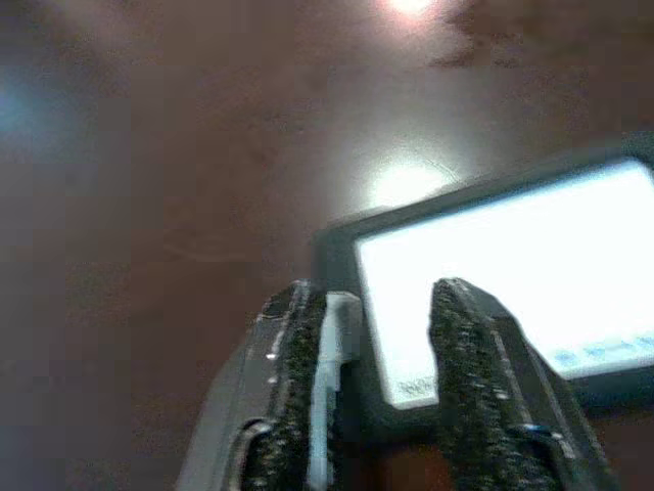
| further back: point (530, 266) or point (328, 129) | point (328, 129) |
| camera range to point (345, 184) | 0.15 meters |
| lens-to-point (596, 443) distance | 0.06 meters |
| depth of point (544, 182) | 0.12 meters |
| farthest of point (445, 226) and point (320, 147) | point (320, 147) |
